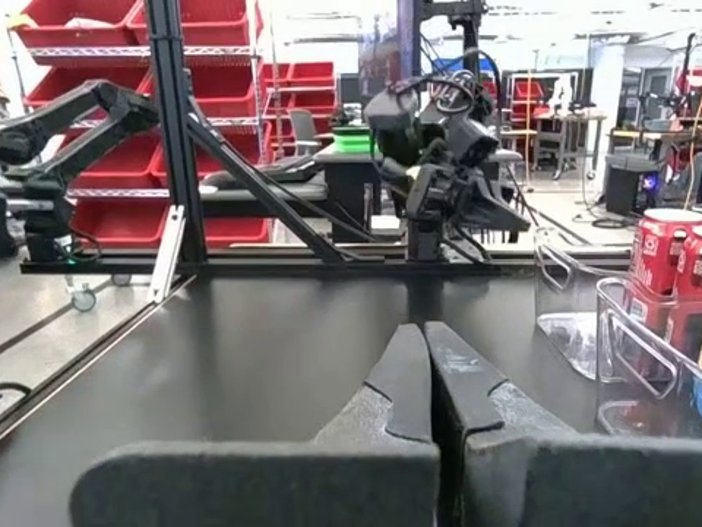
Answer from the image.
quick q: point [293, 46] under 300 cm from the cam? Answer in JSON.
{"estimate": false}
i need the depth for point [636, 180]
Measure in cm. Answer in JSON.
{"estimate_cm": 348.9}
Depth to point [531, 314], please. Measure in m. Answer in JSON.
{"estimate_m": 0.561}
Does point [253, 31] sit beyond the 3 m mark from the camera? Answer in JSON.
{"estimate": false}
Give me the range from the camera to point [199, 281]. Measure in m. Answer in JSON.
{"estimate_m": 0.708}
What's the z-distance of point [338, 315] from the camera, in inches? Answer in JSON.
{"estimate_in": 22.3}
